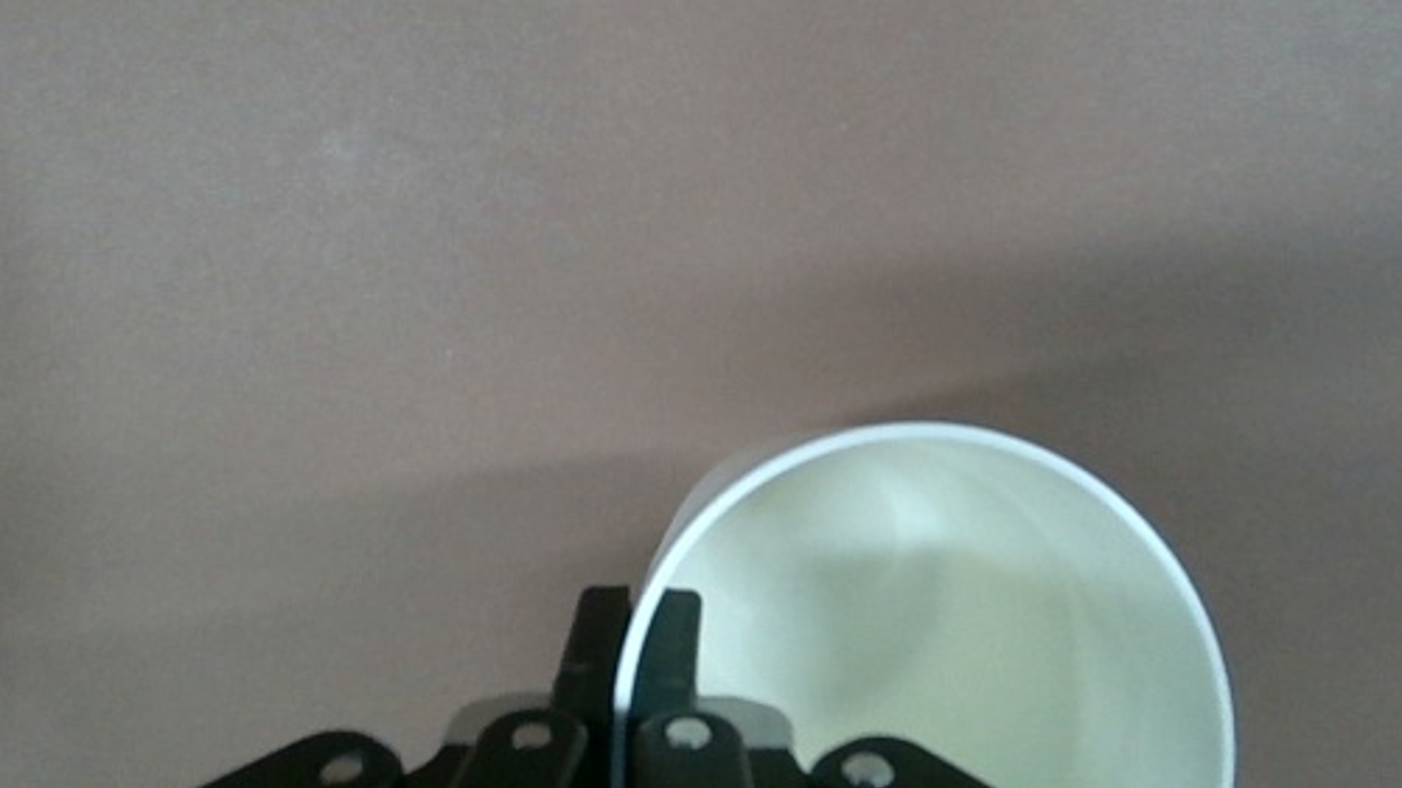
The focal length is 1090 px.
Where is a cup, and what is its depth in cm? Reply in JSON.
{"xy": [935, 584], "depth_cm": 20.4}
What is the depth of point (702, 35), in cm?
25.6
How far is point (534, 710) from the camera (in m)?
0.122
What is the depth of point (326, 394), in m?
0.260
